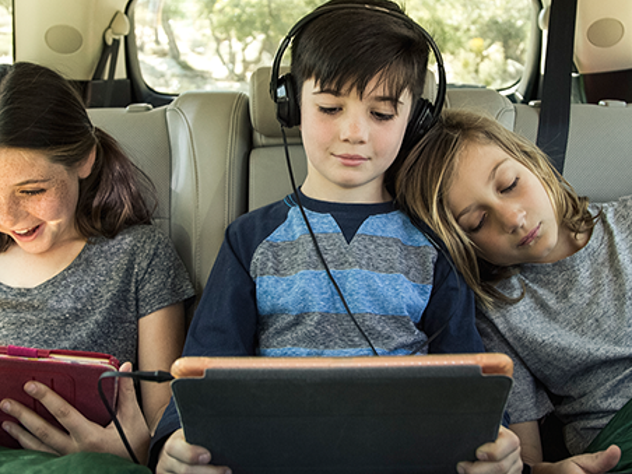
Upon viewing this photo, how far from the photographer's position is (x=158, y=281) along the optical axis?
1308 millimetres

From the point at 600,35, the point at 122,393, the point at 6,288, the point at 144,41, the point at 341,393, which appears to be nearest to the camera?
the point at 341,393

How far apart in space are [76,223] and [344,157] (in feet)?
1.83

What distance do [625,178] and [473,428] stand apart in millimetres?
978

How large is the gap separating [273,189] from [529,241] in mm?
555

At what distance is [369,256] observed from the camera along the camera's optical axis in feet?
3.76

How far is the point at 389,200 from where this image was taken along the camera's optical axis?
124 centimetres

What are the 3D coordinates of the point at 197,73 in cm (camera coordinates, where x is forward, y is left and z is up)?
(275, 46, 64)

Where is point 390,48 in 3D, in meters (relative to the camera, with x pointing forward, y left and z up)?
(1.10, -0.12, 0.29)

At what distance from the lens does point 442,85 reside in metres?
1.24

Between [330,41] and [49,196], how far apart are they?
54 cm

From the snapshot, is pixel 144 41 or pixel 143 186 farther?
pixel 144 41

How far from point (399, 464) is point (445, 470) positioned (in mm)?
62

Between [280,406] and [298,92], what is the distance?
2.05ft

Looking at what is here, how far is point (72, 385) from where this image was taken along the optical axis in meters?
0.95

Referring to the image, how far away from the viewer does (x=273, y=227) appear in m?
1.20

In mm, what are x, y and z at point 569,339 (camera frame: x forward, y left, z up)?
(1213, -441, -177)

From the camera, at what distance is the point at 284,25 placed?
254 centimetres

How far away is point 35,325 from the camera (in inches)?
49.5

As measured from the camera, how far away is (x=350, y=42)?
108 cm

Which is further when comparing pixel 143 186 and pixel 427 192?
pixel 143 186

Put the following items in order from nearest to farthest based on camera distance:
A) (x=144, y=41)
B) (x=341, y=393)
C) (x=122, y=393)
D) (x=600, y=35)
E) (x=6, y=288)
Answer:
(x=341, y=393), (x=122, y=393), (x=6, y=288), (x=600, y=35), (x=144, y=41)

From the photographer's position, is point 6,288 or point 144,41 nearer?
point 6,288
